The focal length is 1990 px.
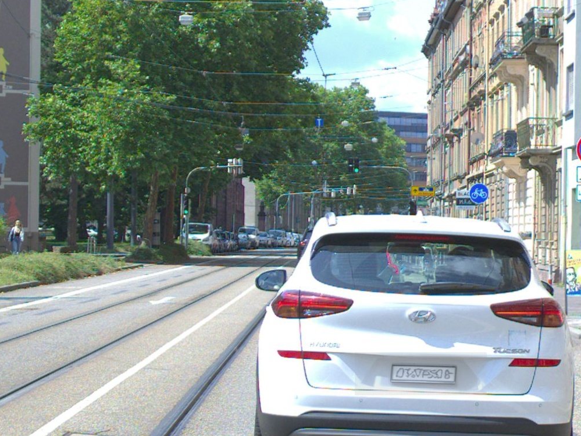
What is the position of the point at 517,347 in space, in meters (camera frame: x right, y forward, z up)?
(1.21, 10.54, -0.68)

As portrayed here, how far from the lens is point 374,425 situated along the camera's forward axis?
34.6 feet

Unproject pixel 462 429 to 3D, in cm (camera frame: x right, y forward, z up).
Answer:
(90, 1047, -111)

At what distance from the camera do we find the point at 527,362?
1056 cm

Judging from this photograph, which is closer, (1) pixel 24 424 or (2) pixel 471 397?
(2) pixel 471 397

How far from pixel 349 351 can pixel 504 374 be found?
0.84 m

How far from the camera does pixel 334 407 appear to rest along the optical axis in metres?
10.6

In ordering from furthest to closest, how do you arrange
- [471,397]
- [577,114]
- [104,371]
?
[577,114] → [104,371] → [471,397]

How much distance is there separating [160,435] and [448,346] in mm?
4965

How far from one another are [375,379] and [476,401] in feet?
1.78

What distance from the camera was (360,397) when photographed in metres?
10.6

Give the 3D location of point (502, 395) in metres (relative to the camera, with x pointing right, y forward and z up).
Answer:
(1.13, 10.55, -0.94)

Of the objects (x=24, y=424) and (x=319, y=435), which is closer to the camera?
(x=319, y=435)

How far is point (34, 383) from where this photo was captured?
19.6 m

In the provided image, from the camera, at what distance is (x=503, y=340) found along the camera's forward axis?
10.5 metres

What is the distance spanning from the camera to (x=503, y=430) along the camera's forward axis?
412 inches

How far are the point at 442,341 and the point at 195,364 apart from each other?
40.9ft

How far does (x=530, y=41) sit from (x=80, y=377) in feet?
186

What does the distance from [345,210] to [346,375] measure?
885 millimetres

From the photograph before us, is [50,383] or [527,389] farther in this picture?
[50,383]

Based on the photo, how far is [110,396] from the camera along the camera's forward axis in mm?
18127

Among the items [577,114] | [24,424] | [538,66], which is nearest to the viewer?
[24,424]

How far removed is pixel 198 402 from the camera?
1794 centimetres
